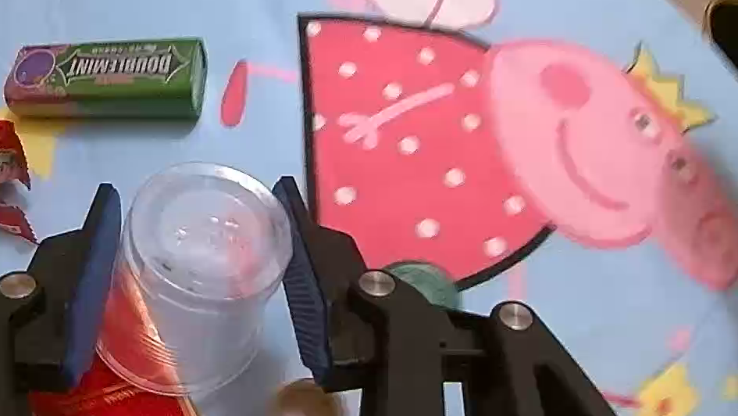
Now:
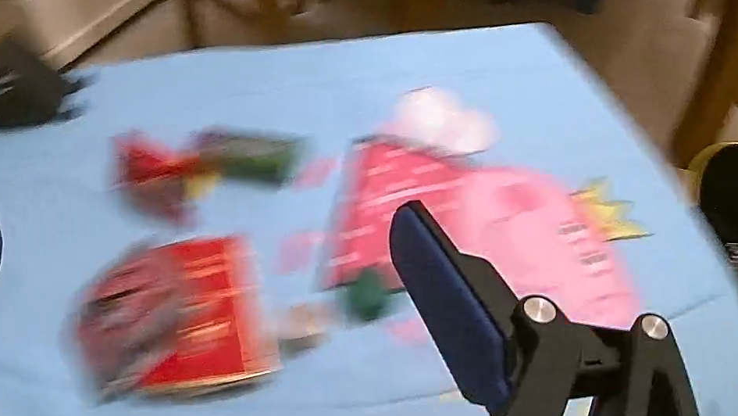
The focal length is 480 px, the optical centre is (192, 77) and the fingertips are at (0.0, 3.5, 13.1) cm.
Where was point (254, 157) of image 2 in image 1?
[135, 81]
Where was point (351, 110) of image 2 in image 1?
out of view
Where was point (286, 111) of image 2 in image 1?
out of view
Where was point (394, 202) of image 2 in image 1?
[396, 122]
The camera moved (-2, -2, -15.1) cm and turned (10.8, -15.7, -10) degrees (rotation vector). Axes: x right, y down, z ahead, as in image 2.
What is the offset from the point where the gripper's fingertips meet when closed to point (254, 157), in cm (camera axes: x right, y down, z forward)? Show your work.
Same point in image 1: (135, 81)
Lens distortion: too large to triangulate
Estimated depth ≈ 33.1 cm
Right of the camera = (x − centre x) × depth ÷ focal length = (254 − 192) × 33.1 ÷ 480 = 4.3 cm
Down from the camera = (y − centre y) × depth ÷ focal length = (157 − 77) × 33.1 ÷ 480 = 5.5 cm
From the fingertips = (right, down, depth) − fingertips = (4.3, 5.5, 33.1) − (0.0, 3.5, 13.1) = (4.3, 2.0, 20.0) cm
Between the fingers? no
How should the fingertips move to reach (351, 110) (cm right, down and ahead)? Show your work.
Same point in image 1: out of view, so can't triangulate
Estimated depth ≈ 36.6 cm
Right of the camera ≈ 12.7 cm
Down from the camera ≈ 2.6 cm
From the fingertips = (right, down, depth) − fingertips = (12.7, 2.6, 36.6) − (0.0, 3.5, 13.1) = (12.7, -0.9, 23.5) cm
Between the fingers? no
